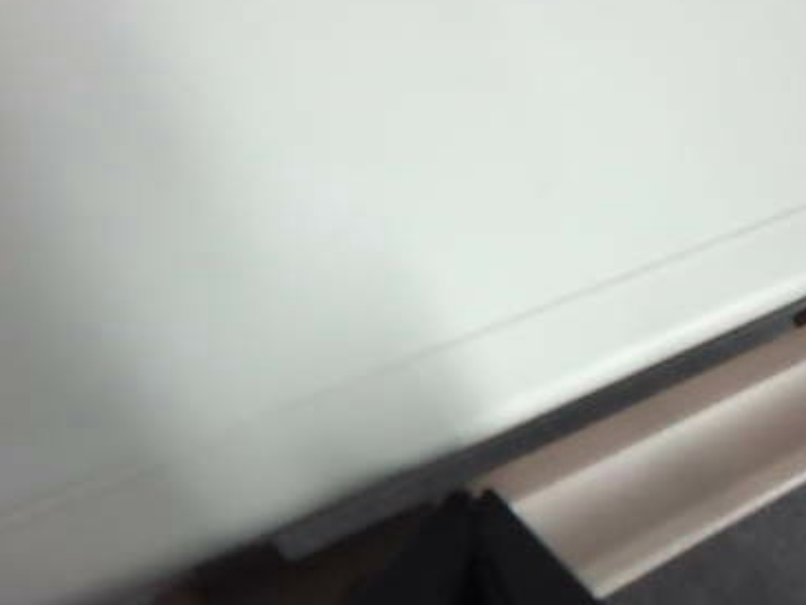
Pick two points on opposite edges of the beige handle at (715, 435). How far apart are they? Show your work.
Physical size: about 2.4 cm
Endpoints: (686, 381), (755, 509)
Size in the image = sqrt((755 - 686)^2 + (509 - 381)^2) = 145 px
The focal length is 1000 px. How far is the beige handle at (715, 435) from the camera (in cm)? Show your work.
Depth = focal length * physical size / size in the image = 1000 * 2.4 / 145 = 16.6 cm
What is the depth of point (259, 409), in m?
0.13
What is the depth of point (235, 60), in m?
0.15
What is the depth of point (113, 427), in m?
0.12
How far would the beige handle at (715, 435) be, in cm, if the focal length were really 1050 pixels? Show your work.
Depth = focal length * physical size / size in the image = 1050 * 2.4 / 145 = 17.4 cm
